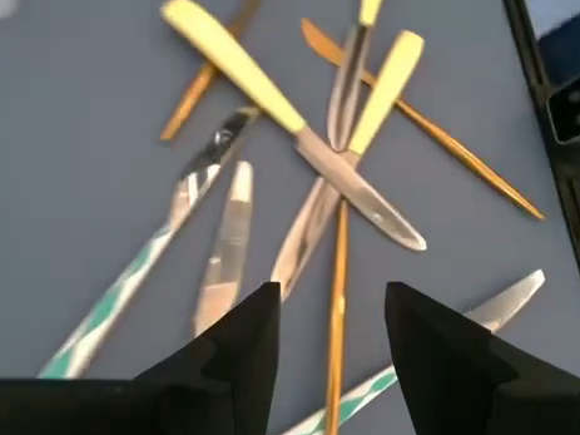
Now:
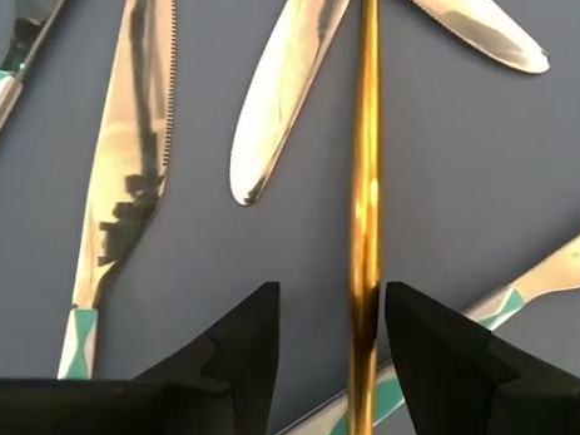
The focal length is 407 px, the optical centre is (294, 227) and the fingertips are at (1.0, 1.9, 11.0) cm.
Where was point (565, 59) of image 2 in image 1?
[435, 244]
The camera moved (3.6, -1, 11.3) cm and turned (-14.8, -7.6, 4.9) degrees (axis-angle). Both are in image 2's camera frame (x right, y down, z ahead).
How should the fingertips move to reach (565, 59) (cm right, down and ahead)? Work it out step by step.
Match in image 1: (435, 244)
Lens distortion: small
Without the rotation = (435, 244) rotated by (14.8, 7.6, -4.9) degrees = (500, 119)
Shift in x = 500 - 565 = -65 px
Pixels from centre = 500 - 294 = 206 px
Depth = (focal length * move right - pixels from centre * move ahead) / shift = (407 * 3.6 - 206 * 11.3) / (-65) = (1465.2 - 2327.8) / (-65) = -862.6 / (-65) = 13.3 cm
Right of the camera = (x - centre x) * depth / focal length = (565 - 294) * 13.3 / 407 = 8.9 cm
Down from the camera = (y - centre y) * depth / focal length = (59 - 227) * 13.3 / 407 = -5.5 cm
Offset = (right, down, depth) - fingertips = (8.9, -5.5, 13.3) - (1.0, 1.9, 11.0) = (7.9, -7.4, 2.3) cm
Between the fingers? no
